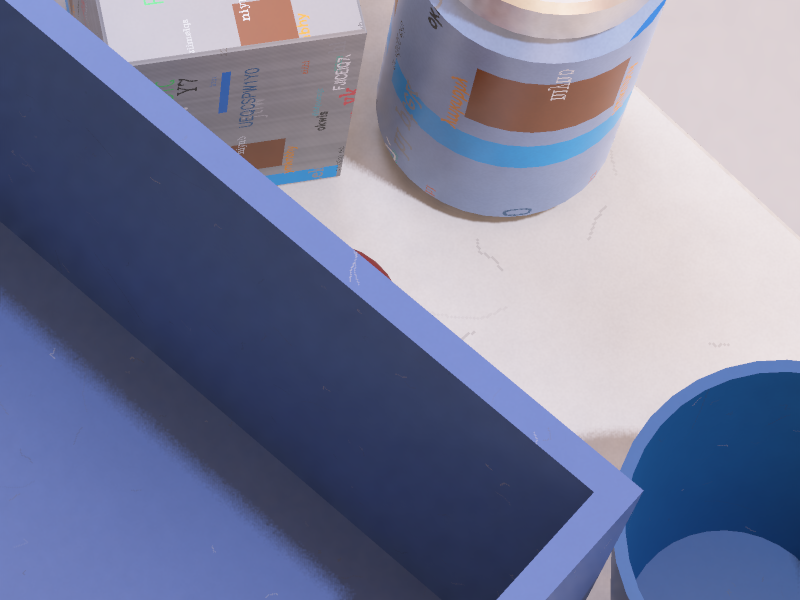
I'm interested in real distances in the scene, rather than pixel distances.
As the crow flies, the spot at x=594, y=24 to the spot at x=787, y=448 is 11.1 centimeters.
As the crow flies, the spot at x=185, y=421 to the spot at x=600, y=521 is 15.7 centimeters.
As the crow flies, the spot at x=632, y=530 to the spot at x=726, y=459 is 3.2 centimeters.
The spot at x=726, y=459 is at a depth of 66.2 centimeters.
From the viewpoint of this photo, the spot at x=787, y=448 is 65.8 centimeters away.
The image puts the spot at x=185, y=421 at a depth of 68.9 centimeters.
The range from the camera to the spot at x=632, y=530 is 64.8 centimeters.
